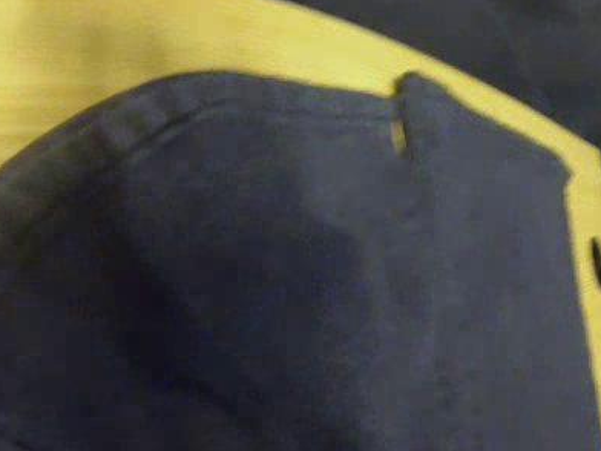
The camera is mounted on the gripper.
Estimate depth: the point at (105, 264). No need to be exact.
Answer: The camera is 13 cm from the point at (105, 264).
Say the depth of the point at (494, 221). No need to be exact.
Answer: It's roughly 26 cm from the lens.
how far past the point at (373, 174) is the point at (522, 270), depth-wise
No need to be exact.
Answer: Roughly 6 cm farther from the camera.
How far apart are the point at (522, 270) and the point at (351, 158) in real space, point to point? No need to be exact.
Answer: Best guess: 14 cm.
please estimate depth for the point at (250, 125)
No need to be exact.
Answer: Somewhere near 17 cm.
Say the depth of the point at (351, 158). No need to be exact.
Answer: That's 20 cm.
Work out how far the point at (209, 22) is from the camera's viewpoint. No need to be exact.
Answer: Around 17 cm.
Report the point-to-point distance between the point at (250, 125) and the point at (373, 174). No need to be exact.
Answer: That's roughly 6 cm.
